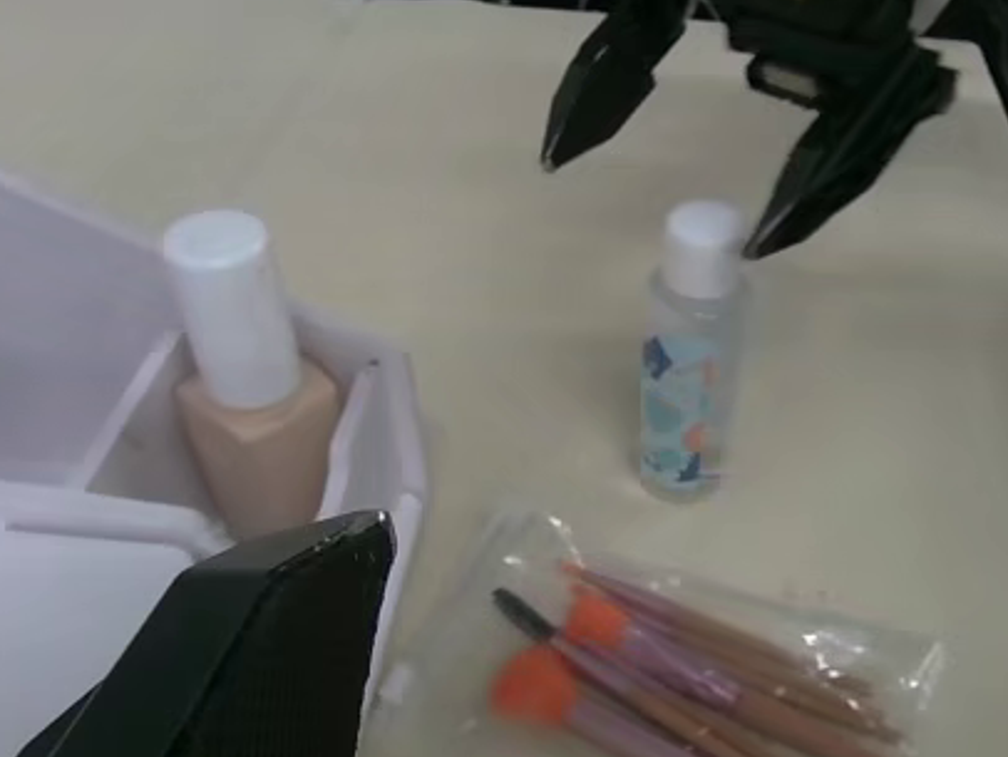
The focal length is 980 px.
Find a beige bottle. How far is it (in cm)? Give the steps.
Position in the image: (256, 408)
Edges: (177, 395), (296, 351)
Apparent span = √((296 − 177)² + (395 − 351)²) = 127 px
Real span ≈ 3.1 cm
Distance = focal length × real span / apparent span = 980 × 3.1 / 127 = 23.9 cm
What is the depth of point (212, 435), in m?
0.241
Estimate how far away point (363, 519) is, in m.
0.097
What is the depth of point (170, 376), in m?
0.248
